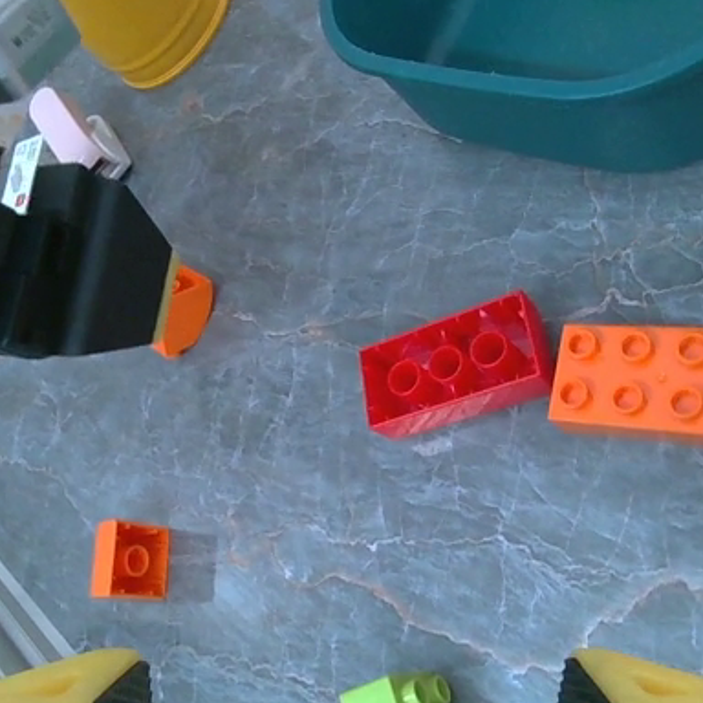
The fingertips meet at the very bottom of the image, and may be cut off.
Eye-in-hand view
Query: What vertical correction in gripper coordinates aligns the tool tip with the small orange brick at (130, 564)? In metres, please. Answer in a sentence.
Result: The up/down offset of the small orange brick at (130, 564) from the tool axis, in the gripper frame, is 0.122 metres down.
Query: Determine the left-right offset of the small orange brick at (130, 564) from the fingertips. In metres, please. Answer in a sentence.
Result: In the left-right direction, the small orange brick at (130, 564) is displaced from the claw by 0.096 metres to the left.
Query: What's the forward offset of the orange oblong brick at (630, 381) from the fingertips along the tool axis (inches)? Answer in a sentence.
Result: Moving straight along its axis, the tool tip reaches the level of the orange oblong brick at (630, 381) after 4.9 inches.
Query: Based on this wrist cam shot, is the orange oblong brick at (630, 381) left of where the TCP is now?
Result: No.
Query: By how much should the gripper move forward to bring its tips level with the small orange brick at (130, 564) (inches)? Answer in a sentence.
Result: Along where the gripper points, the separation between its tips and the small orange brick at (130, 564) is 7.1 inches.
